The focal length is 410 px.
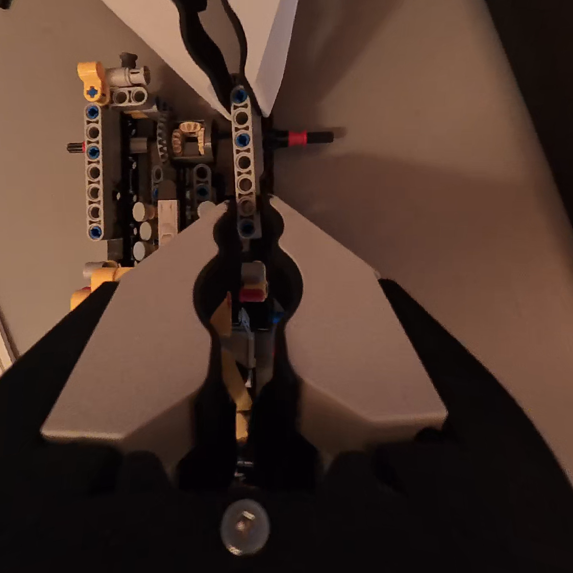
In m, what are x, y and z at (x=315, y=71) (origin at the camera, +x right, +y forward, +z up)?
(0.013, 0.179, 0.100)

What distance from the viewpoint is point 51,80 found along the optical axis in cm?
19.4

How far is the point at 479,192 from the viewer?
0.180 m

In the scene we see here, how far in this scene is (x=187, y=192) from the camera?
16.8cm

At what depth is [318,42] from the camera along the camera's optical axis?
177mm

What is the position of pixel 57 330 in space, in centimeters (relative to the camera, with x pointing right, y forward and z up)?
(-4.6, 8.0, -0.8)

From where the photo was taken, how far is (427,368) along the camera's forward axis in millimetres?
79

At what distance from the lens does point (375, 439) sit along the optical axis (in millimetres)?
68

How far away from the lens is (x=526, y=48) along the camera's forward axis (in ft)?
0.526

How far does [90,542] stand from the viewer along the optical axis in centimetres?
5.0

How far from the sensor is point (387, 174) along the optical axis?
18.3cm
